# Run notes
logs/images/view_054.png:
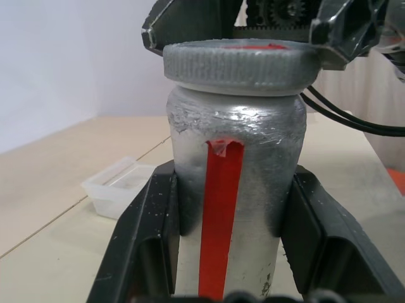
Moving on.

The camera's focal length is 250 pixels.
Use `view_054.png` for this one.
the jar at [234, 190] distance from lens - 67 millimetres
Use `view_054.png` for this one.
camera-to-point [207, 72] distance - 60 millimetres
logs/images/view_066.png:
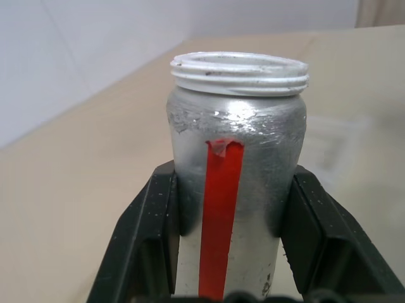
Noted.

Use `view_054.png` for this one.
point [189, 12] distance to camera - 78 millimetres
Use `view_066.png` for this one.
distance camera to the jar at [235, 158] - 65 millimetres
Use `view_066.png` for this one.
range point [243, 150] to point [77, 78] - 588 millimetres
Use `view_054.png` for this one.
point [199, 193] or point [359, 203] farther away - Point [359, 203]
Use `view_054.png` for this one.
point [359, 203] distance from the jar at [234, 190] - 257 millimetres
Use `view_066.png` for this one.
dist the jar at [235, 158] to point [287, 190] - 23 millimetres
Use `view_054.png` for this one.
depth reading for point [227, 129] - 62 millimetres
